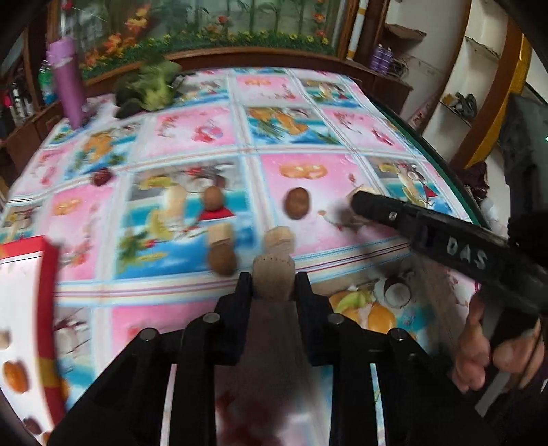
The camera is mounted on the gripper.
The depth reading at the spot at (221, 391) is 99 millimeters.
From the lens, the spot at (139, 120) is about 265 millimeters away.
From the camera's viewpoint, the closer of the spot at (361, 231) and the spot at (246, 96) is the spot at (361, 231).
